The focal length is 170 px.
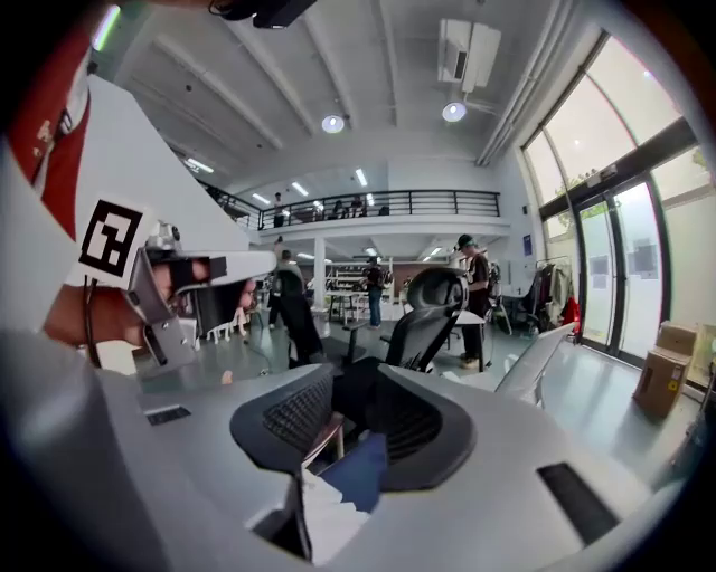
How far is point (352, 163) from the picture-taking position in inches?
190.99

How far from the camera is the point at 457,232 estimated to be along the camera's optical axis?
3985 mm

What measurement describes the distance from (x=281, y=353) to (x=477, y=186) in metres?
6.249

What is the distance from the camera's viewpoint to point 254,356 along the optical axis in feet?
6.891

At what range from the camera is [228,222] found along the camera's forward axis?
3.010 meters

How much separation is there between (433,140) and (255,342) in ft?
22.931

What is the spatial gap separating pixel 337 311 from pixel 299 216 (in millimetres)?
3464

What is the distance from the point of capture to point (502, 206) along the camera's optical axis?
356.2 cm

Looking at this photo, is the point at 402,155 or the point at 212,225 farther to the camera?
the point at 402,155

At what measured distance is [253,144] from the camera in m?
4.450

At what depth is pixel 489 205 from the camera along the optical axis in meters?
3.818

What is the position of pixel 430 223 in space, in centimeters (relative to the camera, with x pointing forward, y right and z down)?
(415.5, 191.8, -159.6)

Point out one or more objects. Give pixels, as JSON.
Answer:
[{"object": "blue chair", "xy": [359, 472]}]

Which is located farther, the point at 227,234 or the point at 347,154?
the point at 347,154

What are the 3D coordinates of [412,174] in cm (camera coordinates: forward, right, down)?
(446.2, 163.9, -331.2)

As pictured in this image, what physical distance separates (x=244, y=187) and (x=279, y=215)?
2743mm

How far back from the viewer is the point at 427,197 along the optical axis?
4.332 meters

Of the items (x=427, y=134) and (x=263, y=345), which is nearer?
(x=263, y=345)
